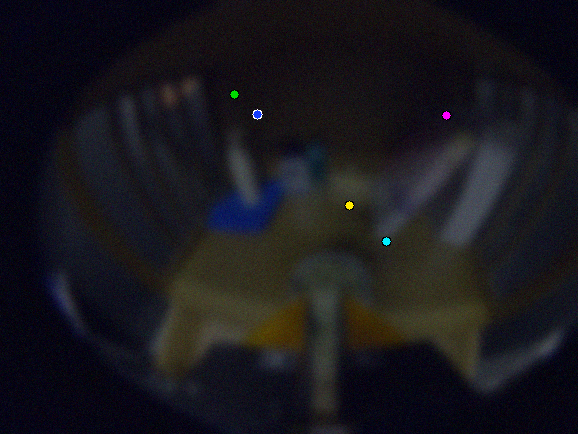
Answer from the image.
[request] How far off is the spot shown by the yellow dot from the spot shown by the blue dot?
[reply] 28.8 cm
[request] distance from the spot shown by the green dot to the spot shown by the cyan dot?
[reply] 44.9 cm
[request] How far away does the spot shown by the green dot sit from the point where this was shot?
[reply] 31.9 cm
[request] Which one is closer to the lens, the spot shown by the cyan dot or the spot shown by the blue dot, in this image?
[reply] The spot shown by the cyan dot
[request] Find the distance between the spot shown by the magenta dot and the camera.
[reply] 17.7 cm
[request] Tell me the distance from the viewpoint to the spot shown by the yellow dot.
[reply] 35.7 cm
